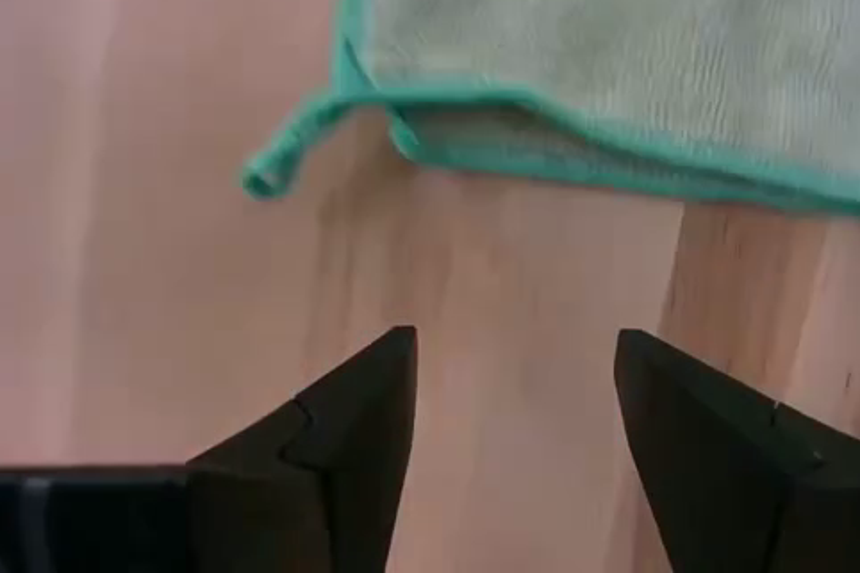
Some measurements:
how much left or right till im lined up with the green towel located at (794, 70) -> Right by 6.8 cm
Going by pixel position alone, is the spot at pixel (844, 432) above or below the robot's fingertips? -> Below
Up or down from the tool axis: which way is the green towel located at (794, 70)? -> Up
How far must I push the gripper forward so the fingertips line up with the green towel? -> 5.1 cm
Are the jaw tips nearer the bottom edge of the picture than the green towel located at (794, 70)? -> Yes
